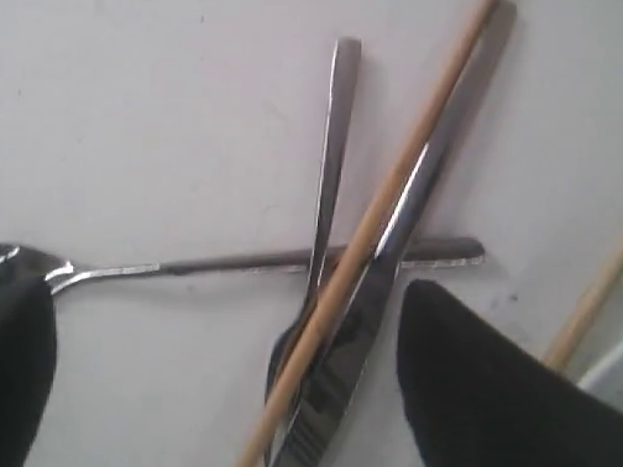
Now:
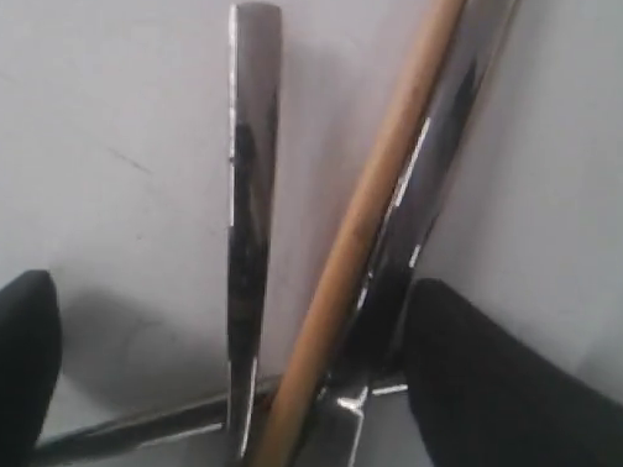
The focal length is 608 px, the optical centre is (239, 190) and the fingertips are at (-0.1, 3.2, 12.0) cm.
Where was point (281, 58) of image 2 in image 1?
[358, 67]
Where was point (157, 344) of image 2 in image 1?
[276, 217]
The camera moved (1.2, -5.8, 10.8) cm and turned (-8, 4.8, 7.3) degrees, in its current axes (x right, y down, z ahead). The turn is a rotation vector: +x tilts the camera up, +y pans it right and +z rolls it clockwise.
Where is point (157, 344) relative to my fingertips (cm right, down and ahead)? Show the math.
Match in image 1: (276, 217)
Lens distortion: small
Corrected for the turn = (276, 217) rotated by (8, -4.8, -7.3) degrees = (223, 130)
Disparity in y = 130 - 344 = -214 px
Pixels from centre = 130 - 190 = -60 px
Depth = (focal length * move down - pixels from centre * move ahead) / disparity = (608 * (-5.8) - (-60) * 10.8) / (-214) = (-3526.4 - (-648)) / (-214) = -2878.4 / (-214) = 13.5 cm
Right of the camera = (x - centre x) * depth / focal length = (157 - 239) * 13.5 / 608 = -1.8 cm
Down from the camera = (y - centre y) * depth / focal length = (344 - 190) * 13.5 / 608 = 3.4 cm
From the fingertips = (right, down, depth) - fingertips = (-1.8, 3.4, 13.5) - (-0.1, 3.2, 12.0) = (-1.7, 0.2, 1.5) cm
Between the fingers? maybe
